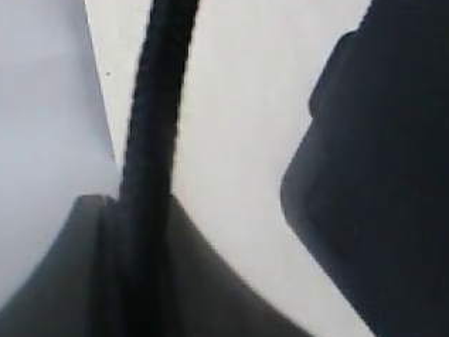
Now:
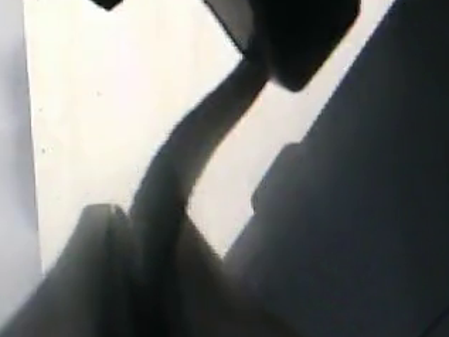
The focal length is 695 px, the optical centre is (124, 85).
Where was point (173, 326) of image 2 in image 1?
on the gripper
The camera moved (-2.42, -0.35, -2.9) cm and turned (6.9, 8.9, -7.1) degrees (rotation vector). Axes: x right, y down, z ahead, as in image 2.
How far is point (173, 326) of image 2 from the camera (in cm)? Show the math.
In image 1: it moves with the camera, so can't triangulate
Depth ≈ 7.3 cm
